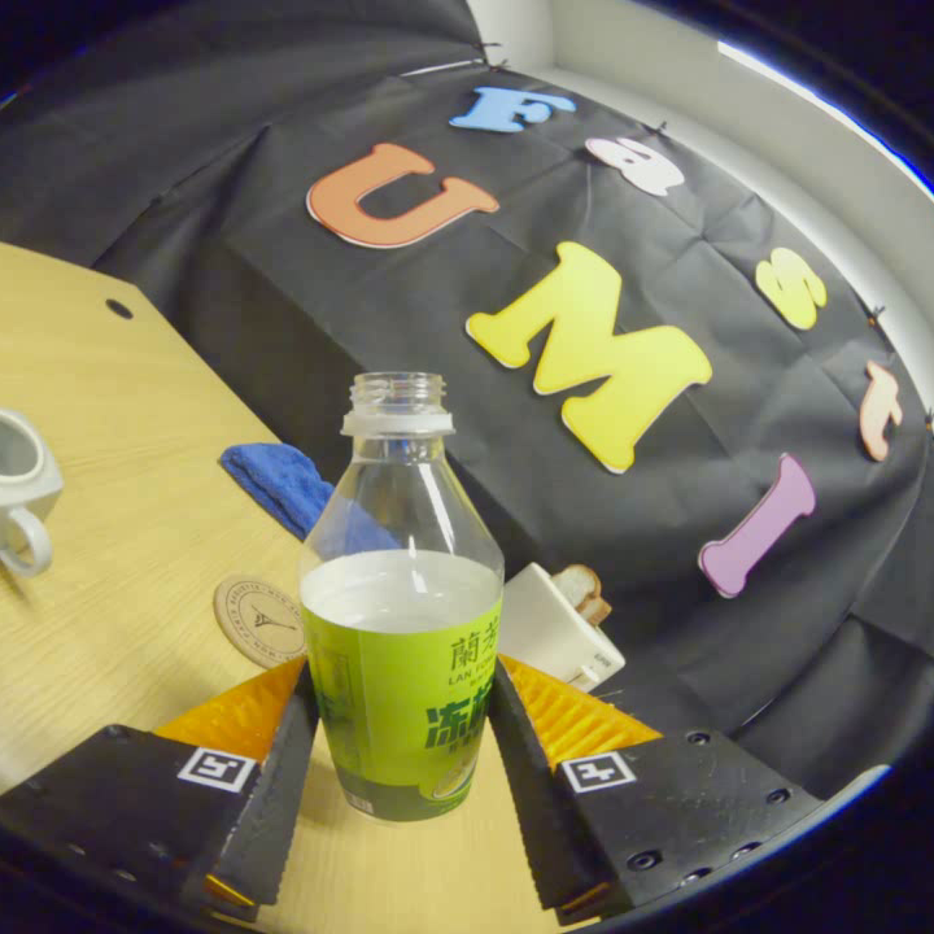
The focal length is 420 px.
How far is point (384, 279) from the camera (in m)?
0.673
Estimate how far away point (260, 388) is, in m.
0.692
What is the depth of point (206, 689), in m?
0.196
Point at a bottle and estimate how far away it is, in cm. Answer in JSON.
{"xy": [404, 566], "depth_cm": 9.8}
